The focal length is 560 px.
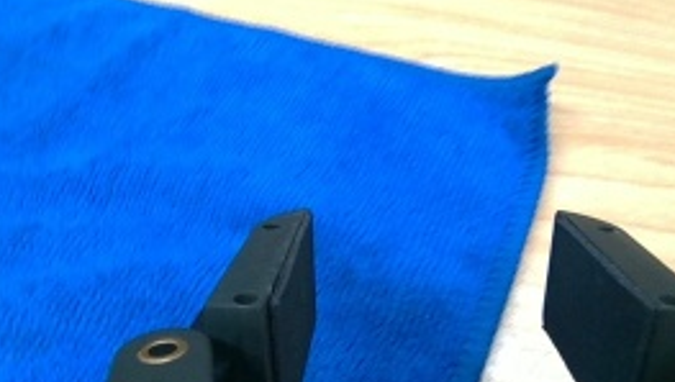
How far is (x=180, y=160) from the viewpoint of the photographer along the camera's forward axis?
17.4 cm

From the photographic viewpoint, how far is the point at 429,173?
6.56 inches

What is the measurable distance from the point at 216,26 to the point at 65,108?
5.9 centimetres

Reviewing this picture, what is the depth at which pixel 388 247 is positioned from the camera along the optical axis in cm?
15.1

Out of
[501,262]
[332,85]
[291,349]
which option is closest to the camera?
[291,349]

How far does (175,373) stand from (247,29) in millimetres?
165

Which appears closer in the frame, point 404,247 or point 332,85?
point 404,247

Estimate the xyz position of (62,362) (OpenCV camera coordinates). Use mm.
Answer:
(-63, 40, 132)

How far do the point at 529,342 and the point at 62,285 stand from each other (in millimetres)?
120

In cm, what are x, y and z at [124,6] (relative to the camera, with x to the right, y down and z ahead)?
(-7.8, -6.8, 22.0)

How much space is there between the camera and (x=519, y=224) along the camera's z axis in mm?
153

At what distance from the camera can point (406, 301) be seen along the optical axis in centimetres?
14.1

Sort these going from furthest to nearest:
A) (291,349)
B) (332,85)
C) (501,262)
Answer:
(332,85)
(501,262)
(291,349)

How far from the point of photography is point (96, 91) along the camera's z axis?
19.5cm

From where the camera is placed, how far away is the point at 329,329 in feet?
0.46

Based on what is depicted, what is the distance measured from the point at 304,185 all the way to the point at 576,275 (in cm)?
9.4

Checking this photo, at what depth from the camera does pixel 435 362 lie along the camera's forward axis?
0.13 m

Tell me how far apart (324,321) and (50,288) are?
71mm

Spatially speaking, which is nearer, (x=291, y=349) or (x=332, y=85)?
(x=291, y=349)

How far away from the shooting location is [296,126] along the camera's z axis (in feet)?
0.60

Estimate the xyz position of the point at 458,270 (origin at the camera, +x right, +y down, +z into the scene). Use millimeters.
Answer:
(32, 21, 145)

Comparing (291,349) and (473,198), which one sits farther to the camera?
(473,198)

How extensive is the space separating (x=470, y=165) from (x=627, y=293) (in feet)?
0.31
